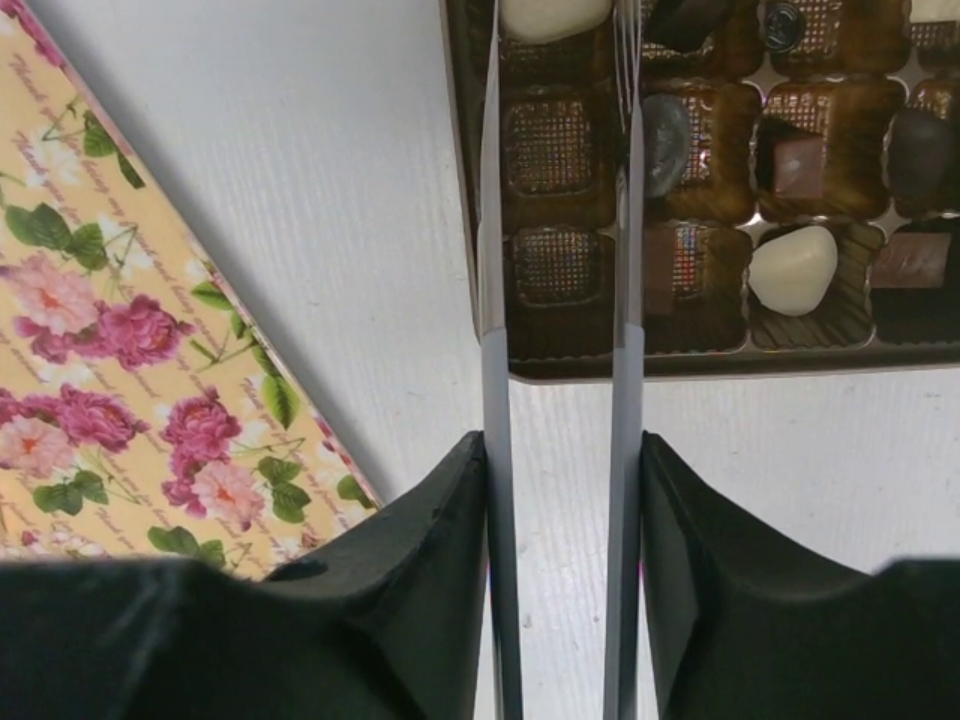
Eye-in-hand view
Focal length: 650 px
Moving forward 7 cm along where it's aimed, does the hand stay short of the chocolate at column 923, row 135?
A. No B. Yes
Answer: B
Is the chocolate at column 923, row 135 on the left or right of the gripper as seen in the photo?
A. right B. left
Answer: A
